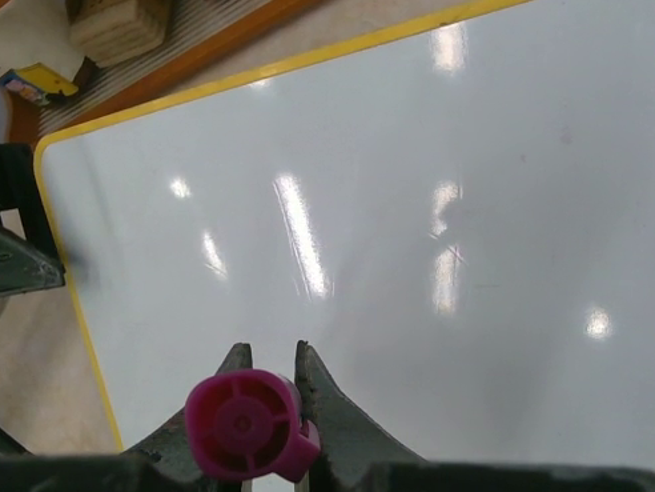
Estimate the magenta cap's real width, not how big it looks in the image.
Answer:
1.5 cm.
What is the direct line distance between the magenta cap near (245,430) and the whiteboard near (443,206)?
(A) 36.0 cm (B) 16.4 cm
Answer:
(B) 16.4 cm
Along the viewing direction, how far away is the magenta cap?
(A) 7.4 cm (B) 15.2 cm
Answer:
(A) 7.4 cm
